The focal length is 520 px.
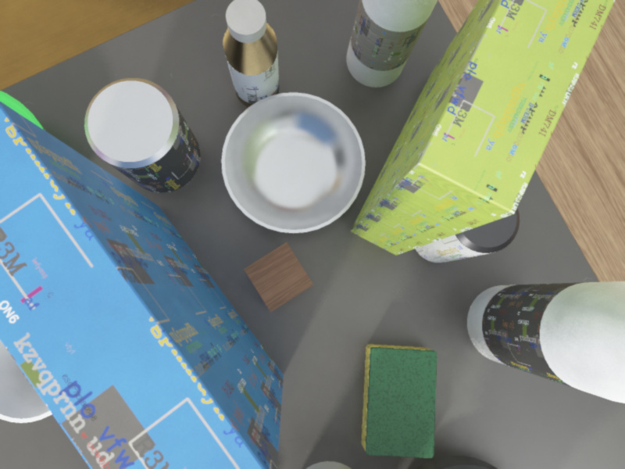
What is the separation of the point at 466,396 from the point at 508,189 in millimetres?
320

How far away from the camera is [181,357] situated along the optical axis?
0.218 metres

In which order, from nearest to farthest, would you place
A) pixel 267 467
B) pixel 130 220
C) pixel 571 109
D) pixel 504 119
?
pixel 267 467 < pixel 504 119 < pixel 130 220 < pixel 571 109

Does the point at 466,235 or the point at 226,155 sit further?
the point at 226,155

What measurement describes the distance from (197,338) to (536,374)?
28.0cm

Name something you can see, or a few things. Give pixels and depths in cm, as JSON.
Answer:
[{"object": "block", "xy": [278, 277], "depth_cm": 46.5}, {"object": "bowl", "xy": [293, 162], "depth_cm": 51.9}, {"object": "sponge", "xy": [399, 401], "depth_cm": 47.1}, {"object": "bottle", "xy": [251, 51], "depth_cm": 41.5}]

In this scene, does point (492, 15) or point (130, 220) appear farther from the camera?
point (130, 220)

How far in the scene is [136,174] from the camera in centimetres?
43.1

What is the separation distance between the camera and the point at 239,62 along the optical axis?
0.428 meters

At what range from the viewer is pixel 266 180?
51.6 centimetres

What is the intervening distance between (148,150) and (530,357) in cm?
33.1

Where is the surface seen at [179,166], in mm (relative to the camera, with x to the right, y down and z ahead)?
(-117, -60, 457)

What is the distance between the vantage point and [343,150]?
1.678 ft

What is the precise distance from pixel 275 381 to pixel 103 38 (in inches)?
35.56

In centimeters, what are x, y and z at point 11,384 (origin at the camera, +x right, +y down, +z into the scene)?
(-26.6, 13.3, 45.9)

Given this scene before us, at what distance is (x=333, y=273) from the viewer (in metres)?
0.513

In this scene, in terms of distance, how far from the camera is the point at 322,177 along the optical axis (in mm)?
519

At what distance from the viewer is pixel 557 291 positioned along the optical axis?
0.372m
